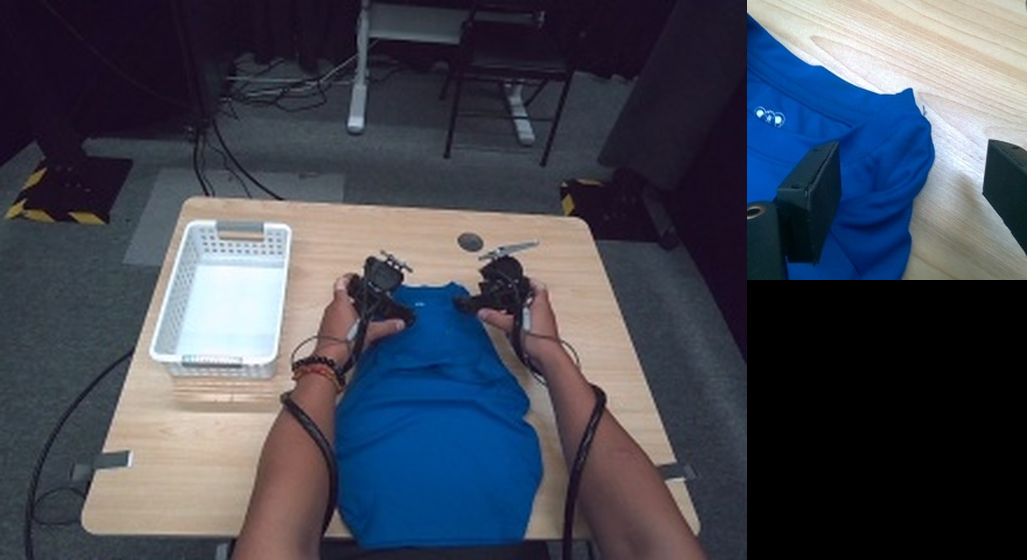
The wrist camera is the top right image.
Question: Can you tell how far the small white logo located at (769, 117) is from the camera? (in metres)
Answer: The small white logo located at (769, 117) sits 0.12 m from the camera.

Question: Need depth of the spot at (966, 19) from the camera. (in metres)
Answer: The camera is separated from the spot at (966, 19) by 0.16 m.

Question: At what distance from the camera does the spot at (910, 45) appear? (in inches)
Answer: The spot at (910, 45) is at a depth of 6 in.

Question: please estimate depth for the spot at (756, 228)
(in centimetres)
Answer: The distance between the lens and the spot at (756, 228) is 6 cm.

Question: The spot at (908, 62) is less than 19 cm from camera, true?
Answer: Yes

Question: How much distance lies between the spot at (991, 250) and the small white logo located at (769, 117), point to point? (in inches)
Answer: The 3D distance between the spot at (991, 250) and the small white logo located at (769, 117) comes to 5 in.

